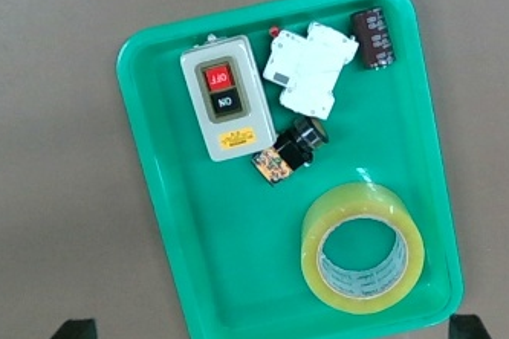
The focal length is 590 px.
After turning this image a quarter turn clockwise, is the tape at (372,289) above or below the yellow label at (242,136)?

below

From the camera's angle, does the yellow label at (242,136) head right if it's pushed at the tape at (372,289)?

yes

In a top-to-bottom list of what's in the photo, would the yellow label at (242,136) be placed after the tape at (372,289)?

no

